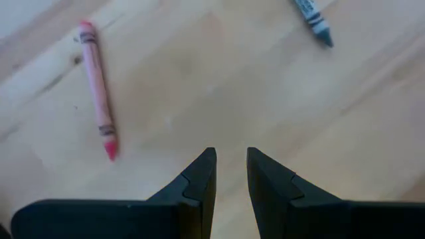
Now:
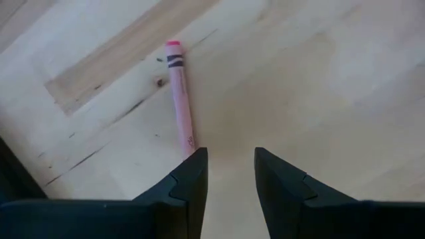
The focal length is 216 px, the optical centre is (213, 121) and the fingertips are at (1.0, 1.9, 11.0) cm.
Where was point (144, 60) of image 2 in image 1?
[61, 40]
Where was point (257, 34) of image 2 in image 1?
[156, 17]
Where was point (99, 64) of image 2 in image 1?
[18, 44]
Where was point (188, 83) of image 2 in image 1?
[101, 59]
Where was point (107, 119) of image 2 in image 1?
[29, 94]
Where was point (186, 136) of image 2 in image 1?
[101, 107]
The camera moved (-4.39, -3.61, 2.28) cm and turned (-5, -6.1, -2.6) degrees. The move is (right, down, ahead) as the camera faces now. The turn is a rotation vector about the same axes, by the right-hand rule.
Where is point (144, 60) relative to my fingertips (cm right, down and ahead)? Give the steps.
Same point in image 1: (61, 40)
Lens distortion: small
Corrected for the turn = (61, 40) rotated by (5, 6.1, 2.6) degrees = (92, 18)
Shift in x = 92 - 144 = -52 px
Pixels from centre = 92 - 213 = -121 px
Depth = (focal length × move right - pixels from centre × move ahead) / shift = (216 × (-4.39) - (-121) × 2.28) / (-52) = (-948.24 - (-275.88)) / (-52) = -672.36 / (-52) = 12.9 cm
Right of the camera = (x - centre x) × depth / focal length = (144 - 213) × 12.9 / 216 = -4.1 cm
Down from the camera = (y - centre y) × depth / focal length = (60 - 121) × 12.9 / 216 = -3.6 cm
Offset = (right, down, depth) - fingertips = (-4.1, -3.6, 12.9) - (1.0, 1.9, 11.0) = (-5.1, -5.5, 1.9) cm
Would closing now pinch that exact spot? no
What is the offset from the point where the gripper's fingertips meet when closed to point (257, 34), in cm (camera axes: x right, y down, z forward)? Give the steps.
Same point in image 1: (156, 17)
Lens distortion: small
Corrected for the turn = (156, 17) rotated by (5, 6.1, 2.6) degrees = (183, -7)
Shift in x = 183 - 257 = -74 px
Pixels from centre = 183 - 213 = -30 px
Depth = (focal length × move right - pixels from centre × move ahead) / shift = (216 × (-4.39) - (-30) × 2.28) / (-74) = (-948.24 - (-68.4)) / (-74) = -879.84 / (-74) = 11.9 cm
Right of the camera = (x - centre x) × depth / focal length = (257 - 213) × 11.9 / 216 = 2.4 cm
Down from the camera = (y - centre y) × depth / focal length = (34 - 121) × 11.9 / 216 = -4.8 cm
Offset = (right, down, depth) - fingertips = (2.4, -4.8, 11.9) - (1.0, 1.9, 11.0) = (1.4, -6.7, 0.9) cm
Would closing now pinch that exact spot? no
